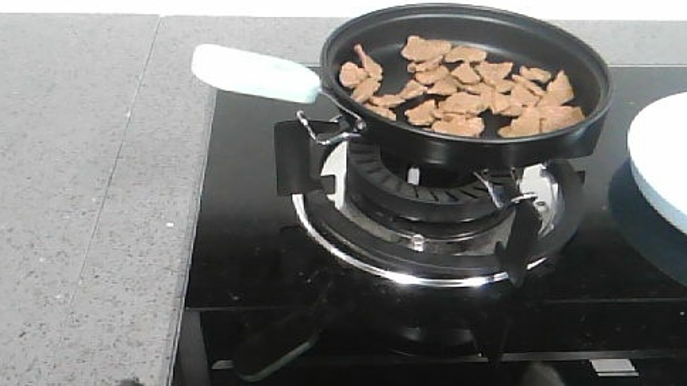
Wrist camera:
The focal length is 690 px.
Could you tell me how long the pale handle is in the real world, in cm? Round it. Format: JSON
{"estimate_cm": 6}
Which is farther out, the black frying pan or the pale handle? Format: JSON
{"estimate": "black frying pan"}
